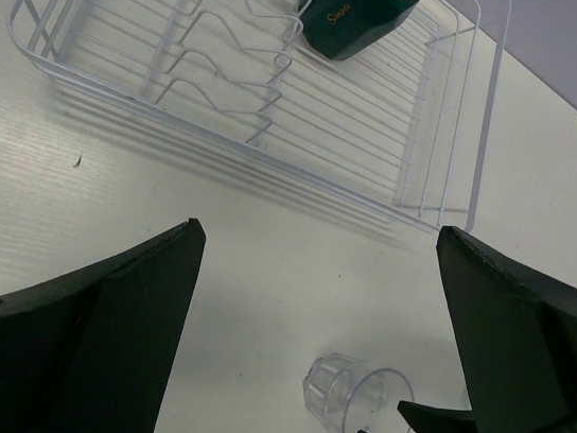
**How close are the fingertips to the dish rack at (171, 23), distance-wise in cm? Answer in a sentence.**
The gap is 32.2 centimeters.

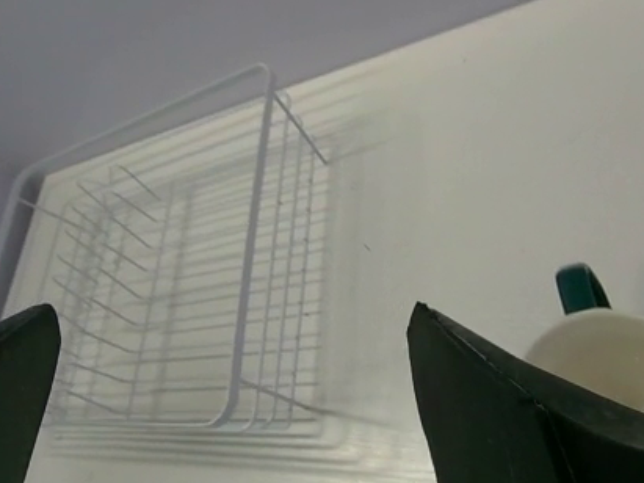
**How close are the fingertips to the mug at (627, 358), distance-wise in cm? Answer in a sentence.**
The gap is 25.0 centimeters.

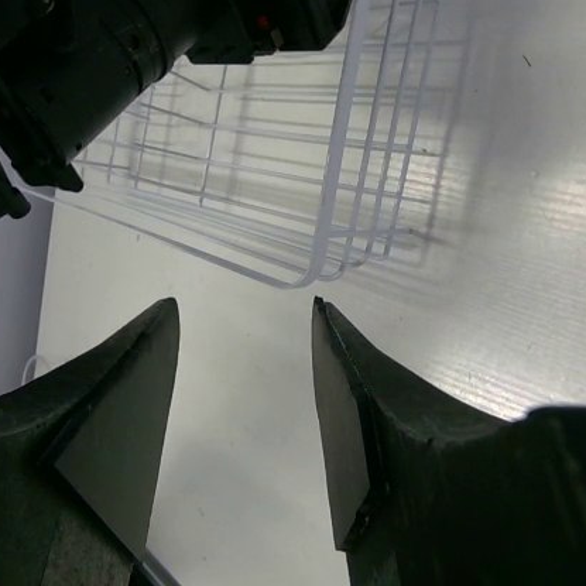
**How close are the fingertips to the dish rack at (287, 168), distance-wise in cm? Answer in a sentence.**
The gap is 31.0 centimeters.

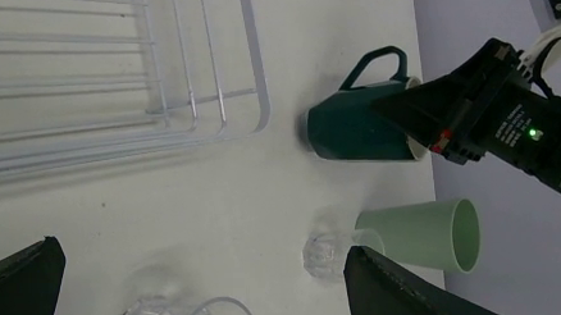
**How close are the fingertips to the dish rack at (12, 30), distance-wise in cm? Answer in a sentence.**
The gap is 27.7 centimeters.

